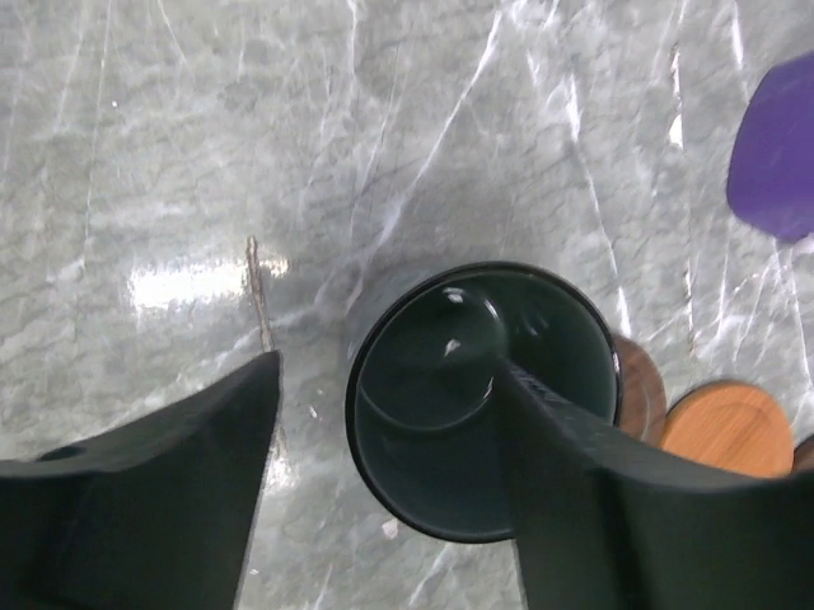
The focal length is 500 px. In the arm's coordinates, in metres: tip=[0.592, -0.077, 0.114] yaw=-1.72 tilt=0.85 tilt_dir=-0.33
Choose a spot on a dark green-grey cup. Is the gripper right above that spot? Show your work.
Dark green-grey cup: at (422, 409)
Going straight down, the gripper lands at: (355, 336)
Gap right in the image ≈ 0.031 m
Gap up in the image ≈ -0.035 m
Image right, in the arm's axes = (cos(yaw), sin(yaw)) = (cos(-1.72), sin(-1.72)) = (-0.149, -0.989)
Image up, in the arm's axes = (-sin(yaw), cos(yaw)) = (0.989, -0.149)
Move = gap right × image right + gap up × image up = 0.031 × (-0.149, -0.989) + (-0.035) × (0.989, -0.149) = (-0.039, -0.025) m
New position = tip + move = (0.592, -0.077) + (-0.039, -0.025) = (0.553, -0.102) m
Distance to move = √((-0.039)² + (-0.025)²) = 0.046 m
Lined up (within 0.02 m)? 0.046 ≥ 0.02, so no
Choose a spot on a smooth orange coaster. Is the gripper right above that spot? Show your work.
Smooth orange coaster: at (730, 426)
Going straight down, the gripper lands at: (355, 336)
Gap right in the image ≈ 0.209 m
Gap up in the image ≈ -0.053 m
Image right, in the arm's axes = (cos(yaw), sin(yaw)) = (cos(-1.72), sin(-1.72)) = (-0.149, -0.989)
Image up, in the arm's axes = (-sin(yaw), cos(yaw)) = (0.989, -0.149)
Move = gap right × image right + gap up × image up = 0.209 × (-0.149, -0.989) + (-0.053) × (0.989, -0.149) = (-0.084, -0.199) m
New position = tip + move = (0.592, -0.077) + (-0.084, -0.199) = (0.508, -0.276) m
Distance to move = √((-0.084)² + (-0.199)²) = 0.216 m
Lined up (within 0.02 m)? 0.216 ≥ 0.02, so no
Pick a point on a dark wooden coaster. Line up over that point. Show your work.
Dark wooden coaster: at (642, 413)
Going straight down, the gripper lands at: (355, 336)
Gap right in the image ≈ 0.153 m
Gap up in the image ≈ -0.044 m
Image right, in the arm's axes = (cos(yaw), sin(yaw)) = (cos(-1.72), sin(-1.72)) = (-0.149, -0.989)
Image up, in the arm's axes = (-sin(yaw), cos(yaw)) = (0.989, -0.149)
Move = gap right × image right + gap up × image up = 0.153 × (-0.149, -0.989) + (-0.044) × (0.989, -0.149) = (-0.066, -0.145) m
New position = tip + move = (0.592, -0.077) + (-0.066, -0.145) = (0.526, -0.222) m
Distance to move = √((-0.066)² + (-0.145)²) = 0.159 m
Lined up already (within 0.02 m)? 0.159 ≥ 0.02, so no
